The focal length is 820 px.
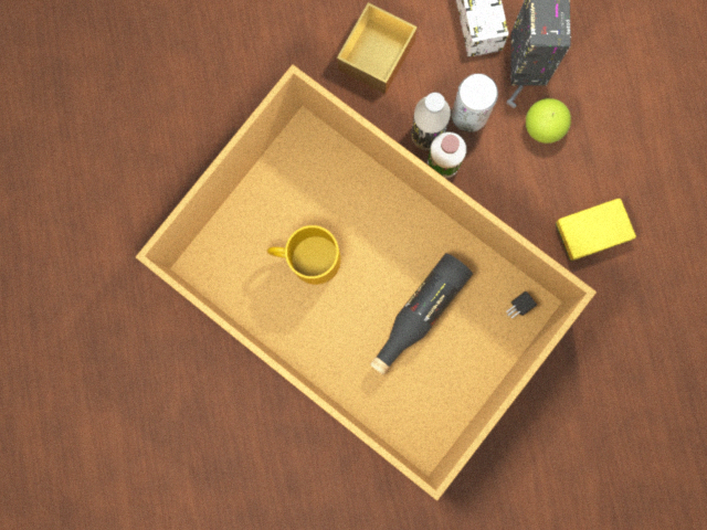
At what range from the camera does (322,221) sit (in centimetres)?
146.2

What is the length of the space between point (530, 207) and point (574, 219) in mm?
80

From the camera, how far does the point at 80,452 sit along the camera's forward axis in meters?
1.424

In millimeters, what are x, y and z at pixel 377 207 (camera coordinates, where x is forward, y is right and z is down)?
(1463, 42, -103)

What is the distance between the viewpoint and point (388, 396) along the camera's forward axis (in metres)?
1.421

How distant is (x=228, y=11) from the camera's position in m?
1.519

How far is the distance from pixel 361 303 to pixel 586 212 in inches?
16.45

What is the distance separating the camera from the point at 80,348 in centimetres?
144.7

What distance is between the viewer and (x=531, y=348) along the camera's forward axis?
1.373 m

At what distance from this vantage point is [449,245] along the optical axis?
1.451 m

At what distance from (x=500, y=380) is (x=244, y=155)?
1.921ft

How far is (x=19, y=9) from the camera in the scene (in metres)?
1.530

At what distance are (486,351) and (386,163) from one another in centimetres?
37.1

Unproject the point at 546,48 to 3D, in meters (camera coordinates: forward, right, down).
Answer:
(1.314, 0.307, -0.346)

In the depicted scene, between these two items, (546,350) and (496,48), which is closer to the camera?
(546,350)

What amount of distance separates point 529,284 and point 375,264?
0.272m

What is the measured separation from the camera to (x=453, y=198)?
1322 mm

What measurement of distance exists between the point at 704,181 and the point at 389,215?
1.823ft

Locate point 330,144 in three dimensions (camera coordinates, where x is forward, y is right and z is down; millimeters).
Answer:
(1479, -41, -218)

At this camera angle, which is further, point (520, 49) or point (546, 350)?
point (520, 49)
